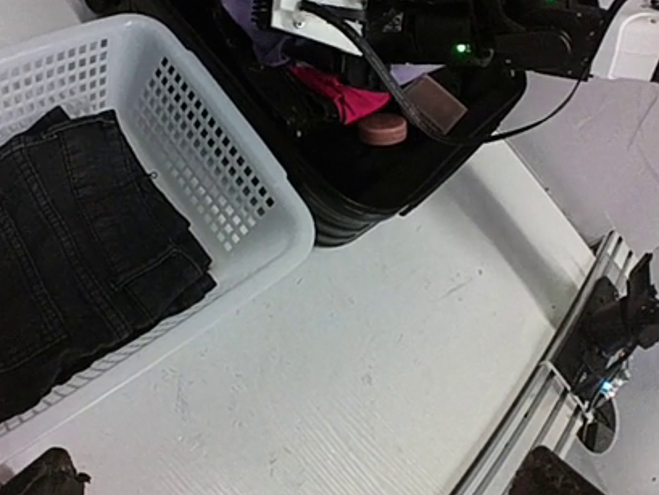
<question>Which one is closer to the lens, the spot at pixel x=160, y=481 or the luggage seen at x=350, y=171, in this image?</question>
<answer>The spot at pixel x=160, y=481</answer>
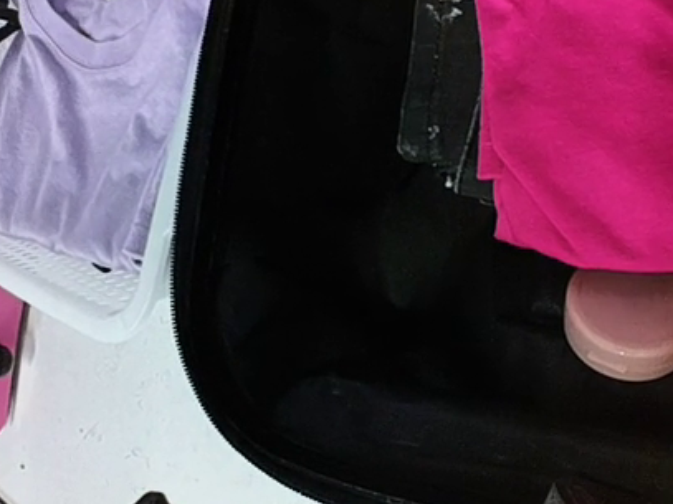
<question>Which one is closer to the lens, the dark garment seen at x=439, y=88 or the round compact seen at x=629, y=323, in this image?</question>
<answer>The round compact</answer>
